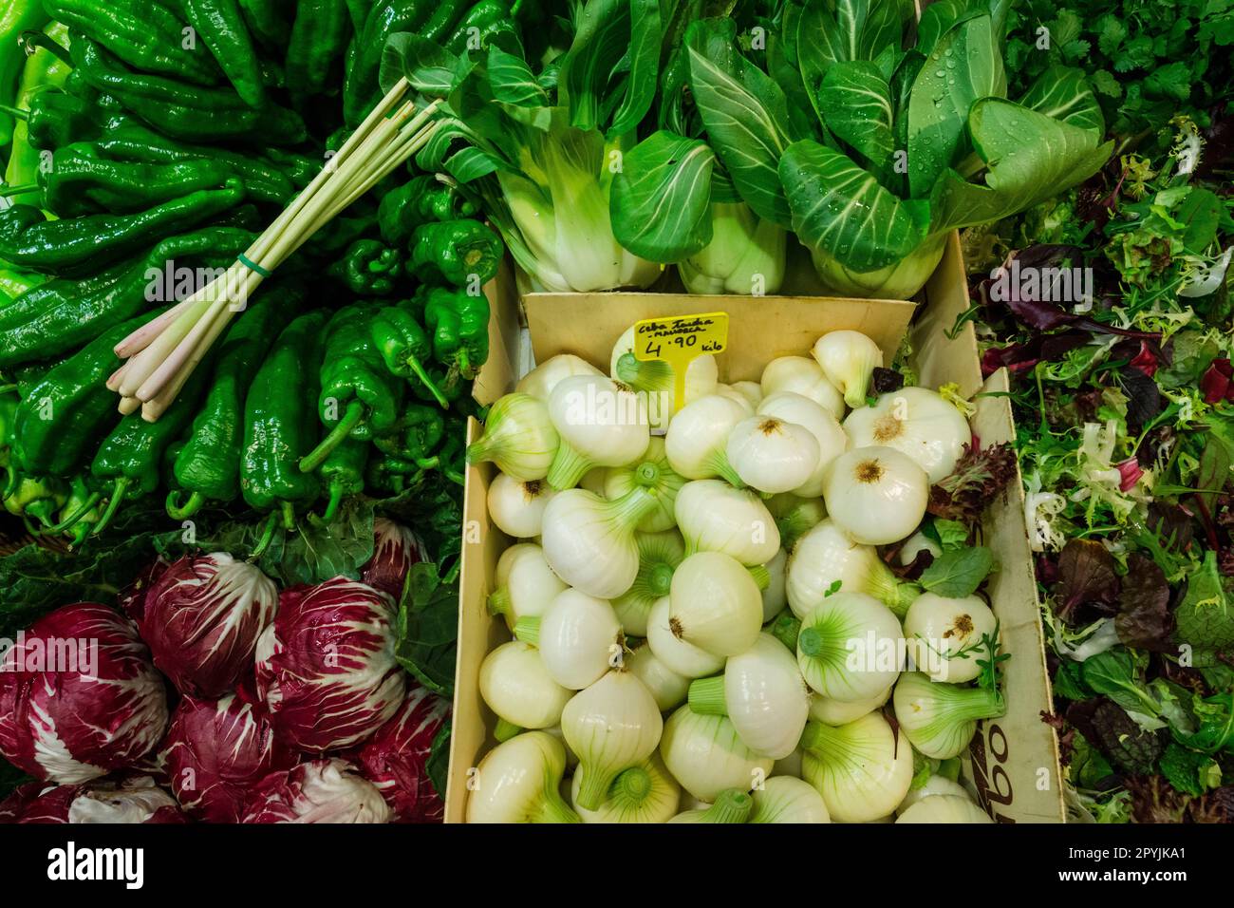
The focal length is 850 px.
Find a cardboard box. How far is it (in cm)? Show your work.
Pixel: (752, 344)
Opposite edges: (485, 368), (1037, 605)
Apparent span = √((1037 − 485)² + (605 − 368)²) = 601 px
Physical span ≈ 40.5 cm
Distance = focal length × physical span ÷ apparent span = 850 × 40.5 ÷ 601 = 57.3 cm
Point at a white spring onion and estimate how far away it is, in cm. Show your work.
Pixel: (609, 731)
Opposite edges: (584, 806), (629, 673)
Apparent span = √((629 − 584)² + (806 − 673)²) = 140 px
Physical span ≈ 8.0 cm
Distance = focal length × physical span ÷ apparent span = 850 × 8.0 ÷ 140 = 48.6 cm
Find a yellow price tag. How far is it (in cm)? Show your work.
Pixel: (680, 344)
Opposite edges: (636, 358), (727, 327)
Apparent span = √((727 − 636)² + (358 − 327)²) = 96 px
Physical span ≈ 6.3 cm
Distance = focal length × physical span ÷ apparent span = 850 × 6.3 ÷ 96 = 55.8 cm
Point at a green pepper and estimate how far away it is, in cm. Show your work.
Pixel: (185, 103)
Opposite edges: (74, 66), (301, 140)
Apparent span = √((301 − 74)² + (140 − 66)²) = 239 px
Physical span ≈ 17.0 cm
Distance = focal length × physical span ÷ apparent span = 850 × 17.0 ÷ 239 = 60.5 cm
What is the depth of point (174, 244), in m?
0.576
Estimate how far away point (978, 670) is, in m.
0.506
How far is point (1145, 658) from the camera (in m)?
0.513
